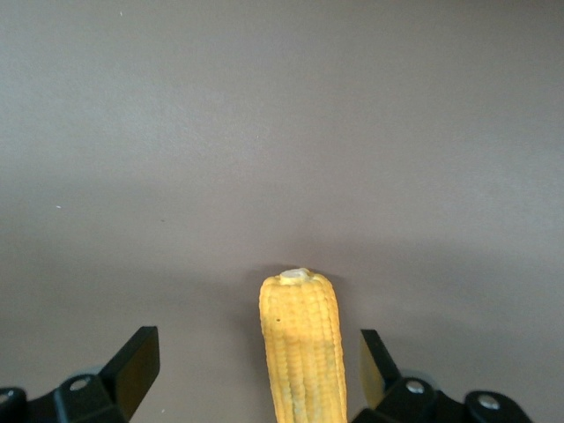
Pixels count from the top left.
depth to the cob at column 302, row 348 ... 198 mm.
the spot at pixel column 519, row 156 camera depth ... 223 mm.
depth of the spot at pixel column 209, row 248 ... 244 mm.
the spot at pixel column 485, row 136 distance to camera ... 224 mm.
measured depth of the spot at pixel column 240, row 199 ... 240 mm.
